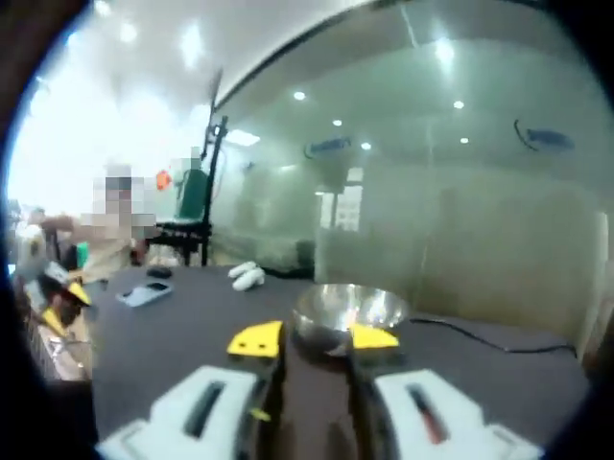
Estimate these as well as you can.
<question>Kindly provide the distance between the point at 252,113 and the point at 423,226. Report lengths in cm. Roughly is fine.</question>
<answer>137</answer>
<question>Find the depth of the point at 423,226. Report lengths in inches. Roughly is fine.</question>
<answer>20</answer>
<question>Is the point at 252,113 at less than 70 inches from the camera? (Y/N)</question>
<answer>Y</answer>
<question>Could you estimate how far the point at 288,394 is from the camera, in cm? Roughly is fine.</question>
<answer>19</answer>
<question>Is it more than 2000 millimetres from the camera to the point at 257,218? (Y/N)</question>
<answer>N</answer>
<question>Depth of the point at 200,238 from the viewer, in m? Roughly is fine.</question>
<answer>0.90</answer>
